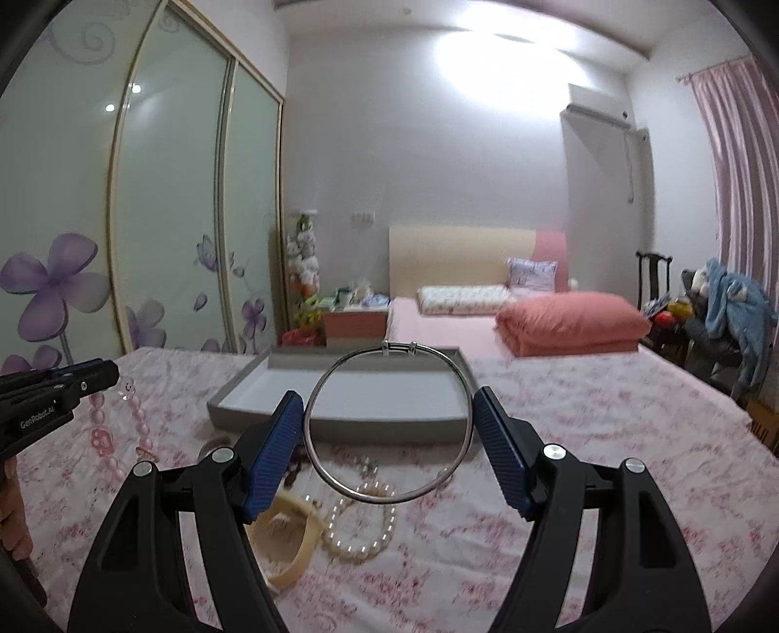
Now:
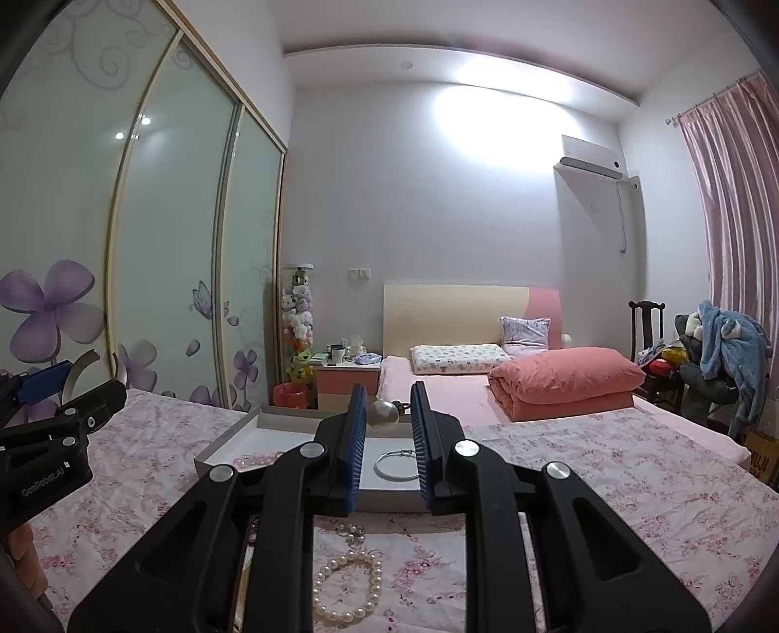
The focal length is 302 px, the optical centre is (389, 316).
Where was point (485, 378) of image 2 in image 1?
[492, 319]
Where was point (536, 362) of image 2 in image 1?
[542, 305]
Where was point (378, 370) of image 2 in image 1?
[385, 313]
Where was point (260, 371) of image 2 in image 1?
[268, 319]
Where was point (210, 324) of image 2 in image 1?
[216, 277]
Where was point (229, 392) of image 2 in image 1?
[238, 343]
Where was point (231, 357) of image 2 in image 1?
[239, 307]
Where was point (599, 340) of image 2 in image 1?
[605, 284]
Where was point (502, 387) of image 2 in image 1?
[509, 329]
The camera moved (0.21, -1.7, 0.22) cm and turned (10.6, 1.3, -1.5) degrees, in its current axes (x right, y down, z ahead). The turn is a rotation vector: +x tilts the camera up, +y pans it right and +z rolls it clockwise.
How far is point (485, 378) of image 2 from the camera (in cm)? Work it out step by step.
Same point in image 1: (492, 319)
Lens distortion: small
With the camera's turn undone = (492, 319) rotated by (-10.6, -1.3, 1.5) degrees = (486, 378)
Parallax in x = 486 − 485 = 1 px, too small to triangulate
Depth ≈ 179.9 cm
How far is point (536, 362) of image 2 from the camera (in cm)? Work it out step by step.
Same point in image 1: (542, 305)
Lens distortion: too large to triangulate
Depth ≈ 128.0 cm
